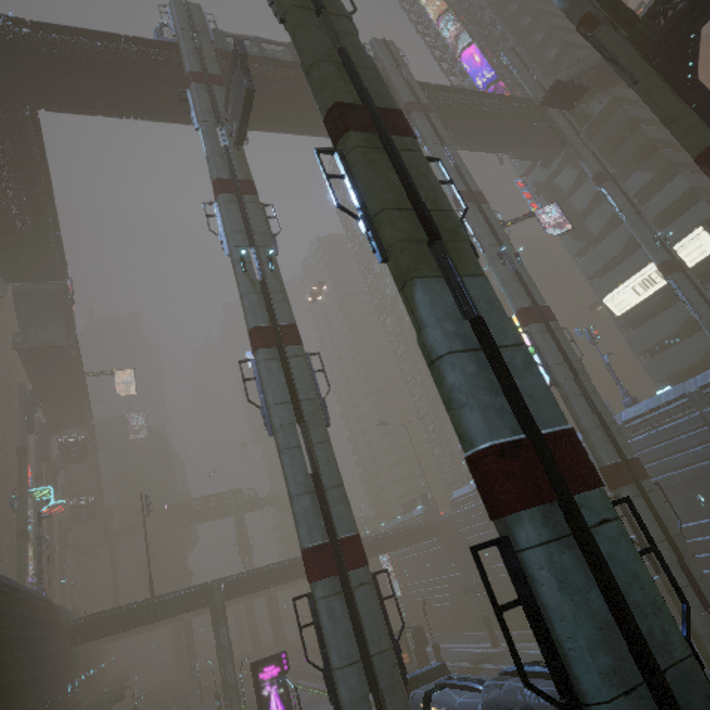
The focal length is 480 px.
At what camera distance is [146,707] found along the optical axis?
237ft

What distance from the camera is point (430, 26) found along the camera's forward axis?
6840 centimetres

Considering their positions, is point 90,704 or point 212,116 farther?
point 90,704

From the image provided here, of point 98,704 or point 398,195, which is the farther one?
point 98,704

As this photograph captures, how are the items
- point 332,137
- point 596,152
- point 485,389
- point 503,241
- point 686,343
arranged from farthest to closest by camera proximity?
point 686,343, point 596,152, point 503,241, point 332,137, point 485,389

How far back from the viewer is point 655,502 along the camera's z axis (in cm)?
2367

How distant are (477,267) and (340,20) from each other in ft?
31.2

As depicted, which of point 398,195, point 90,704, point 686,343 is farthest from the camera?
point 90,704

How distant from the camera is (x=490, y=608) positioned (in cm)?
5203

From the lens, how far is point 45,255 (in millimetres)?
40505

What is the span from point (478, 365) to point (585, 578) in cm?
369

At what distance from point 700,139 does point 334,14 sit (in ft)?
48.4

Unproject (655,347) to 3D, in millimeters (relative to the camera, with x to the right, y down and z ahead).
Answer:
(27948, -843, 47351)

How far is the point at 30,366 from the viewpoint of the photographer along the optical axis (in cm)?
4963

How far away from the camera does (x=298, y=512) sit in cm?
1707

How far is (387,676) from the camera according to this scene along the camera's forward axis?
15.6 m

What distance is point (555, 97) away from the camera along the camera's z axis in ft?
117

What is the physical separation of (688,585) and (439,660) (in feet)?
75.9

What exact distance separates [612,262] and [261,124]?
36452 mm

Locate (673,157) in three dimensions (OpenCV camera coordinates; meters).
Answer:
(27.61, -17.46, 43.76)

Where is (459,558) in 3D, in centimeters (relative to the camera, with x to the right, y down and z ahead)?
(1148, 2292, 5580)

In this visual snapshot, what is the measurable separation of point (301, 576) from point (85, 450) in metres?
40.2

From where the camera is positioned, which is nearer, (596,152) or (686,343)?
(596,152)
